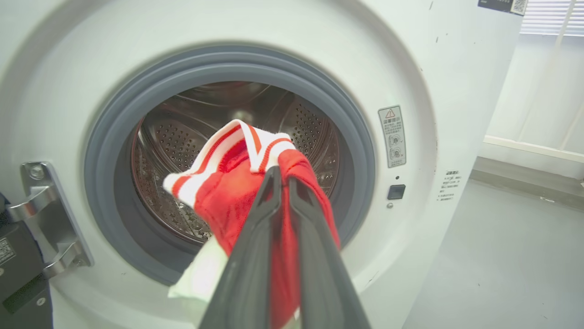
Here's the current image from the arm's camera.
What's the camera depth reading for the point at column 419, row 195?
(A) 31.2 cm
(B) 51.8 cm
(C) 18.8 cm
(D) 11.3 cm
A
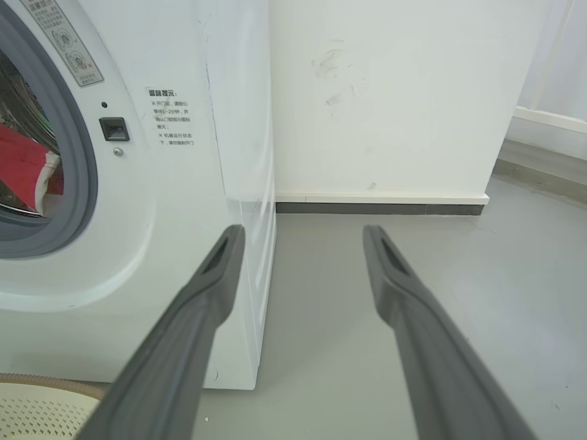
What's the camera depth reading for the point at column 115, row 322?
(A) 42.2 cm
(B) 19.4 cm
A
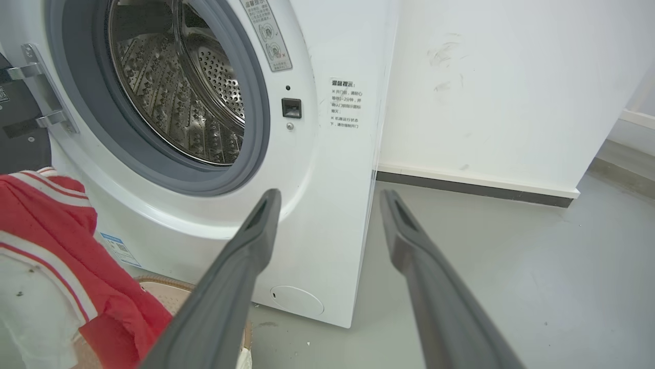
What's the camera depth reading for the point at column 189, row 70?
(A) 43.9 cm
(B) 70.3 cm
B
